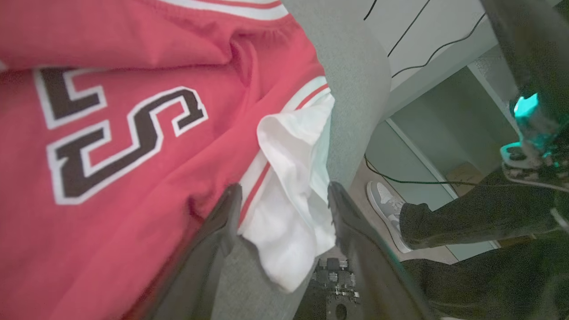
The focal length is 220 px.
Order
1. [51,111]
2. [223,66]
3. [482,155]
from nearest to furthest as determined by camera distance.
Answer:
[51,111]
[223,66]
[482,155]

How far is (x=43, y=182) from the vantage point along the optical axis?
7.6 centimetres

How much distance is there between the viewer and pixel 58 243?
7.2cm

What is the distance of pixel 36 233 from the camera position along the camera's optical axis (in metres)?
0.070

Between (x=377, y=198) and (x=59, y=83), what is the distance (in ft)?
2.855

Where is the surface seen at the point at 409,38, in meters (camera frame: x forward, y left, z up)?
(0.779, -0.436, 0.425)

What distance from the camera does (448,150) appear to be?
87.5cm

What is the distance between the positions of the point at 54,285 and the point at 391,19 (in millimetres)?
992

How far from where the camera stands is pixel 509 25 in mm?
130

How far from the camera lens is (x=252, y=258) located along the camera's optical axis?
12.1cm

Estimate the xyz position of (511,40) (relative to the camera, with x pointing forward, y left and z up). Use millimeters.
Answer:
(134, -142, 75)

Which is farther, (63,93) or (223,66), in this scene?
(223,66)

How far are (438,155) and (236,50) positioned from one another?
1015mm

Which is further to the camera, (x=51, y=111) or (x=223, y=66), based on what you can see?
(x=223, y=66)

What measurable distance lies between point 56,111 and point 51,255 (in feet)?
0.180

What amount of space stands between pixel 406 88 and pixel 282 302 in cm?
74.9

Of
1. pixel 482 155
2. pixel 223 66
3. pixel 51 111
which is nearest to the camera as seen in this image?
pixel 51 111

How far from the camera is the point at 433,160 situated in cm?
93.8

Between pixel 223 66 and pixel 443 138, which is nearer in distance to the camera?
pixel 223 66

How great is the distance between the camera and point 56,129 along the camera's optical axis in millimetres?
82

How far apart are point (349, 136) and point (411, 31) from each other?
0.772 m

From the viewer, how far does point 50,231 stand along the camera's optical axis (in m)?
0.072

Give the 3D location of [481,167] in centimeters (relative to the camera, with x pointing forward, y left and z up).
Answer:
(86.7, -79.2, -3.0)
